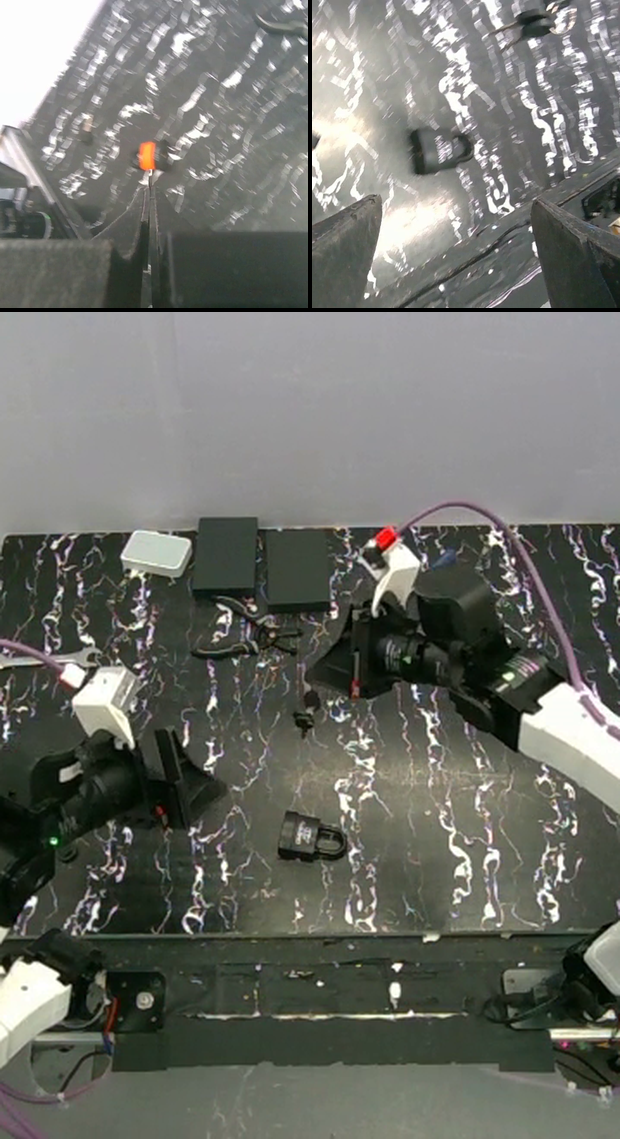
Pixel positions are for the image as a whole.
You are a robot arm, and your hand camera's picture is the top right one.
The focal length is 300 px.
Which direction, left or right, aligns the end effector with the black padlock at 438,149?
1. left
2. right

1

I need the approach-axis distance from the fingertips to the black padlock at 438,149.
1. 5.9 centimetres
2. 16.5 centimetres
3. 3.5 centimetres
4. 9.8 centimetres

2

